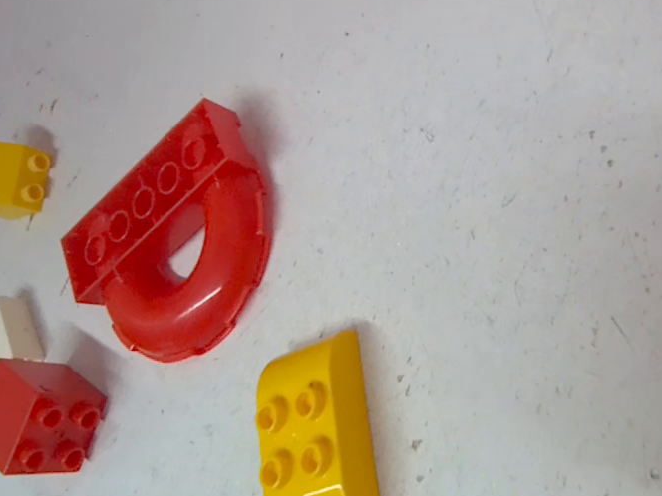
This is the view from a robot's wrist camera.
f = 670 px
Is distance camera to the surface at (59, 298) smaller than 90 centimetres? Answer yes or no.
Yes
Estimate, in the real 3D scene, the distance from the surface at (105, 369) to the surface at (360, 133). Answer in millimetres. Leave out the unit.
160
